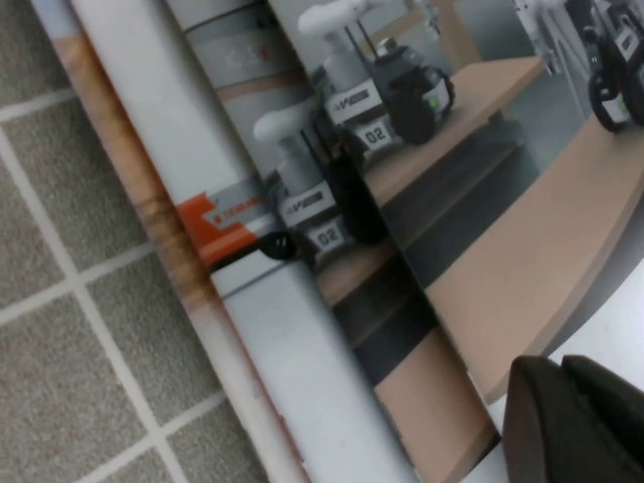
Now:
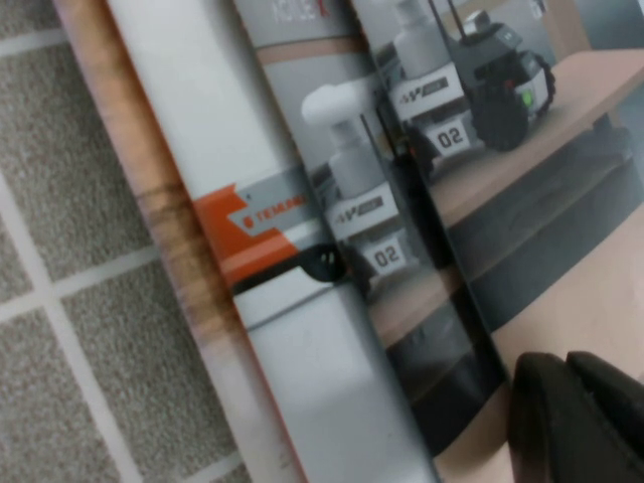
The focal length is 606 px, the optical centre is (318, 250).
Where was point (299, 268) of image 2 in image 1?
[259, 250]
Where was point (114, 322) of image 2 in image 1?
[124, 300]
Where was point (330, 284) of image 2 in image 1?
[284, 261]
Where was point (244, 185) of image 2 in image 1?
[212, 192]
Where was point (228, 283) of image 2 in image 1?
[206, 264]
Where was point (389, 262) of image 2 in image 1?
[330, 241]
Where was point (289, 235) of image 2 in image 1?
[249, 227]
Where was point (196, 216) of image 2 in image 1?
[179, 218]
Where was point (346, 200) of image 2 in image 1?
[293, 197]
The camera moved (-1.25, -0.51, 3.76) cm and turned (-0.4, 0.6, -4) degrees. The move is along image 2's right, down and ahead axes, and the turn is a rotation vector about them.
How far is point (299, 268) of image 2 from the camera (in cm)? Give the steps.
Same point in image 1: (259, 250)
Lens distortion: small
Without the rotation = (259, 250) rotated by (0.4, -0.6, 4) degrees = (253, 241)
Shift in x = 253 − 299 = -46 px
Pixels from centre = 253 − 318 = -65 px
Depth = (focal length × move right − pixels from centre × move ahead) ÷ shift = (606 × (-1.25) − (-65) × 3.76) ÷ (-46) = (-757.5 − (-244.4)) ÷ (-46) = -513.1 ÷ (-46) = 11.2 cm
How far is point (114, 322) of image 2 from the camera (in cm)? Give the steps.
Same point in image 1: (124, 300)
Lens distortion: small
Without the rotation = (124, 300) rotated by (0.4, -0.6, 4) degrees = (114, 282)
Shift in y = 282 − 322 = -40 px
Pixels from centre = 282 − 250 = 32 px
Depth = (focal length × move down − pixels from centre × move ahead) ÷ shift = (606 × (-0.51) − 32 × 3.76) ÷ (-40) = (-309.06 − 120.32) ÷ (-40) = -429.38 ÷ (-40) = 10.7 cm
